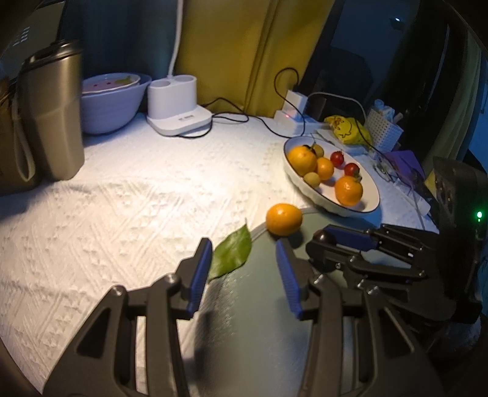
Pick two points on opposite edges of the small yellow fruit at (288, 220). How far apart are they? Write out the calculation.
Real size ≈ 3.6 cm
Edges: (265, 220), (302, 220)
Apparent size = 302 - 265 = 37 px
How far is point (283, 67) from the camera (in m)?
0.316
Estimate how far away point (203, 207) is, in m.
0.190
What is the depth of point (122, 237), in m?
0.141
